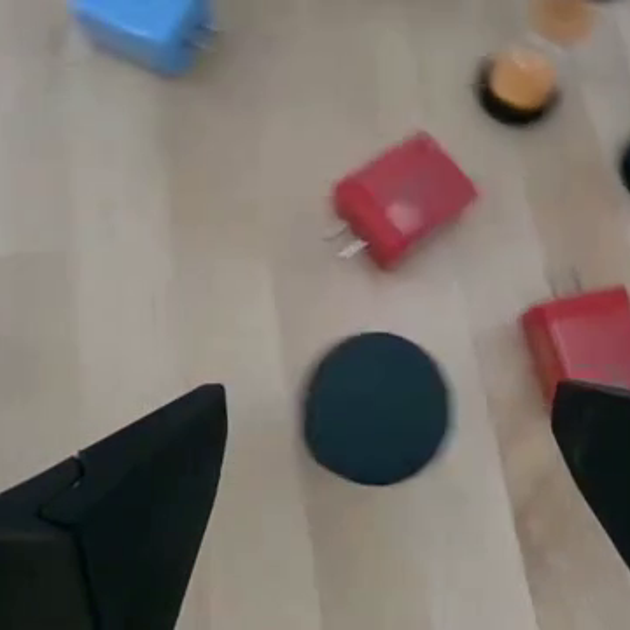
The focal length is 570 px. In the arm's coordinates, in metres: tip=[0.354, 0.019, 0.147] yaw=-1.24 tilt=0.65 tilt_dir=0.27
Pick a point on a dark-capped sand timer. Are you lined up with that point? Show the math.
Dark-capped sand timer: pixel (375, 408)
Where the gripper would land, going straight down: (370, 437)
Gap right in the picture ≈ 0.002 m
Gap up in the picture ≈ 0.009 m
Picture right, in the arm's axes = (cos(yaw), sin(yaw)) = (cos(-1.24), sin(-1.24)) = (0.325, -0.946)
Picture up, in the arm's axes = (-sin(yaw), cos(yaw)) = (0.946, 0.325)
Move = gap right × picture right + gap up × picture up = 0.002 × (0.325, -0.946) + 0.009 × (0.946, 0.325) = (0.009, 0.001) m
Target = tip + move = (0.354, 0.019) + (0.009, 0.001) = (0.363, 0.020) m
Length of the move = √(0.009² + 0.001²) = 0.009 m
Lined up (within 0.02 m)? 0.009 < 0.02, so yes
